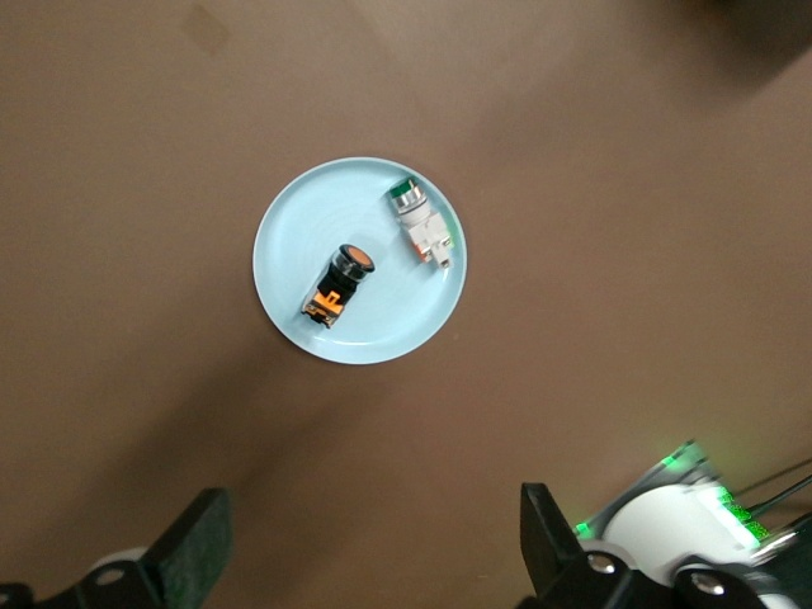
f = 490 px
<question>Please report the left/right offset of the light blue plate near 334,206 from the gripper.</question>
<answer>Left 55 millimeters.</answer>
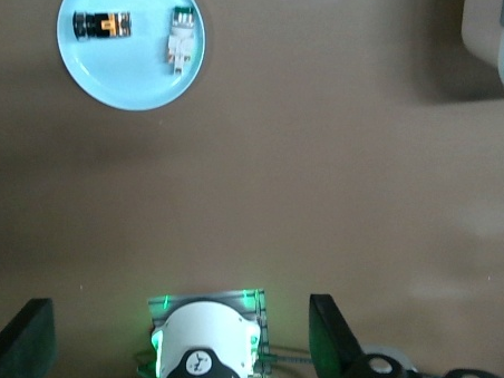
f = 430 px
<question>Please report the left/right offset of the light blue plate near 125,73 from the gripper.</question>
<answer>Left 105 millimeters.</answer>
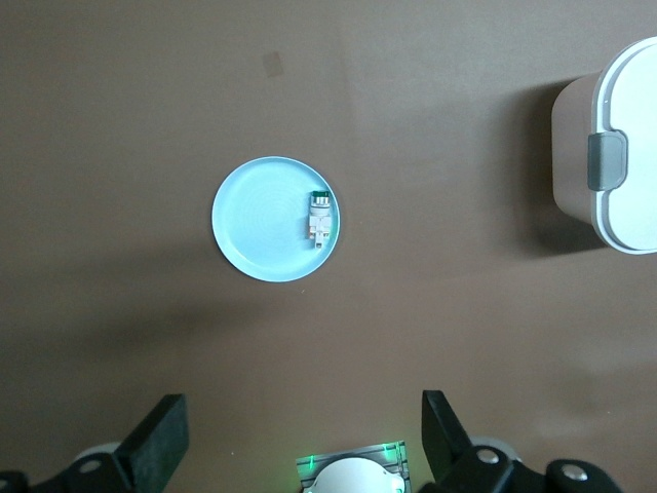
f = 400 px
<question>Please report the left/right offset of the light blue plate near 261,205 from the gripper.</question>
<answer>Left 94 millimeters.</answer>
